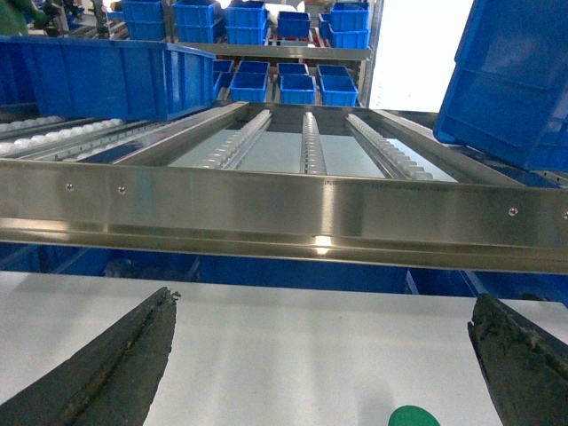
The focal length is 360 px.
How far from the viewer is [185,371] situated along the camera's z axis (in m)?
0.356

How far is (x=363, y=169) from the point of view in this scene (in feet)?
2.246

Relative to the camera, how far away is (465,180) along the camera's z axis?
49.5 cm

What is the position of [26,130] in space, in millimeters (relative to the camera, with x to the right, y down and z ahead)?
(-549, -188, 738)

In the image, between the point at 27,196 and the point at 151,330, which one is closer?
the point at 151,330

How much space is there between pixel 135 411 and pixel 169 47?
33.36 inches

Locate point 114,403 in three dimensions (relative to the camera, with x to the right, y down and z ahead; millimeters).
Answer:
(-36, 37, 72)

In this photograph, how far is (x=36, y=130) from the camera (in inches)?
30.03

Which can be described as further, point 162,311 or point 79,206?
point 79,206

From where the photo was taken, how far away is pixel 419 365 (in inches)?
14.83

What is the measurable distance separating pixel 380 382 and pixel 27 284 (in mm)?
449

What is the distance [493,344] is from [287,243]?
0.308 meters

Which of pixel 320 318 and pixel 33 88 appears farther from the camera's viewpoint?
pixel 33 88

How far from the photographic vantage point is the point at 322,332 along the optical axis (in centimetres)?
40.9

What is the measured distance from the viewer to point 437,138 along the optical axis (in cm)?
57.8

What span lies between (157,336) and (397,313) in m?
0.398

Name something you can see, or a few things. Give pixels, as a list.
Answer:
- green button (413, 415)

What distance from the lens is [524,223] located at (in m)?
0.371
